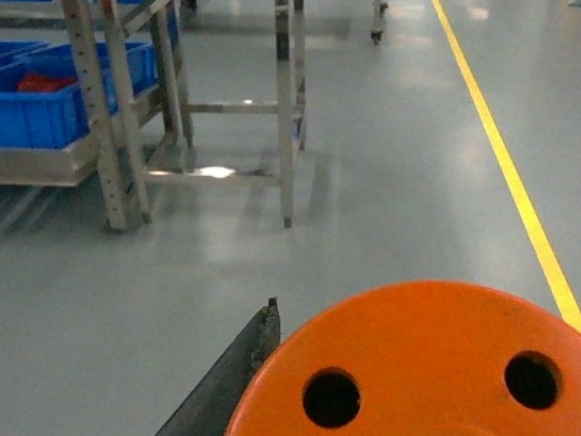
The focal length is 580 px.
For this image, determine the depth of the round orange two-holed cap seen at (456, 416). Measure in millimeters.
about 71 millimeters

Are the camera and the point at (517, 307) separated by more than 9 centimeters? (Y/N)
N

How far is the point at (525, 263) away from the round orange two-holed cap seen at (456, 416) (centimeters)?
about 182.9 centimeters

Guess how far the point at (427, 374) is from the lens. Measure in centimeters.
about 7.1 centimeters

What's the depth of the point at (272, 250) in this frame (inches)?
about 72.8 inches

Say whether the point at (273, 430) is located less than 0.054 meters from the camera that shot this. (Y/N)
N

